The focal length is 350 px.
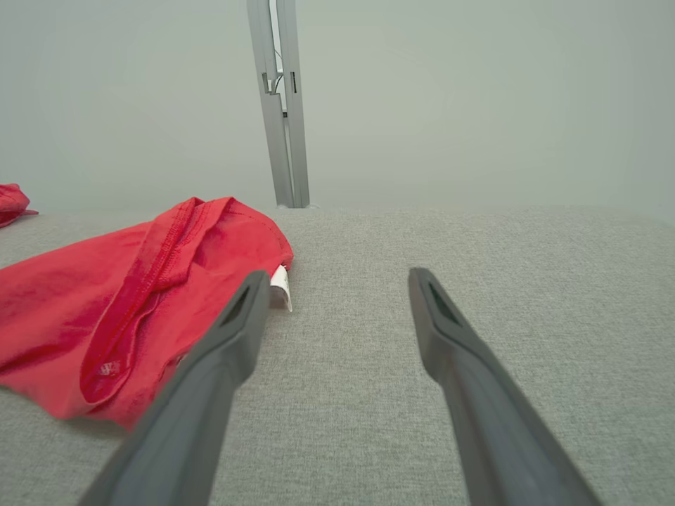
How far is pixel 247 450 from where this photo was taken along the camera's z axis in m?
0.183

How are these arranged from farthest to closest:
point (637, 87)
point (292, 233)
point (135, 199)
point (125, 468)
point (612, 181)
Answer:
point (135, 199) > point (612, 181) > point (637, 87) > point (292, 233) > point (125, 468)

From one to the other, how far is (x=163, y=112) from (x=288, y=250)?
569 mm

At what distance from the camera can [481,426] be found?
65 mm

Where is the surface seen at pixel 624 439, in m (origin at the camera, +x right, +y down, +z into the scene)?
(0.154, 0.101, 0.186)

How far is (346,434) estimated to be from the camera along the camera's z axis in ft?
0.622

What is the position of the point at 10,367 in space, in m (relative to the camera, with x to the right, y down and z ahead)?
(-0.212, 0.075, 0.210)

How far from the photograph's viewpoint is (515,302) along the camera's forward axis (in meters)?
0.275

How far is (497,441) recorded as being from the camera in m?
0.061

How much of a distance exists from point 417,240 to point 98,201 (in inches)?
30.95

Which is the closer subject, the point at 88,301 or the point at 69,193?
the point at 88,301

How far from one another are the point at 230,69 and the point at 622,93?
70.5 centimetres

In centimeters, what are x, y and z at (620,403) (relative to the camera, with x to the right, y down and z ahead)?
(16.5, 8.8, 20.3)

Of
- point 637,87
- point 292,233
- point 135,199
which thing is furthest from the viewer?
point 135,199

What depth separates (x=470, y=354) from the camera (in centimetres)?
7.7

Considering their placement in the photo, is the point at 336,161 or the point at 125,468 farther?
the point at 336,161

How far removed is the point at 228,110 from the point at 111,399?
2.014ft

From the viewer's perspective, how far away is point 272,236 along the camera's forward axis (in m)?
0.276

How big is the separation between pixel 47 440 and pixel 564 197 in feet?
2.792

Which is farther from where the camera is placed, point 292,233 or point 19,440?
point 292,233

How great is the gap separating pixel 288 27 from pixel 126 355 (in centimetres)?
60.1

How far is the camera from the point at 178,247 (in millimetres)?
252

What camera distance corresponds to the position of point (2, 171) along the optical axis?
76.8 cm
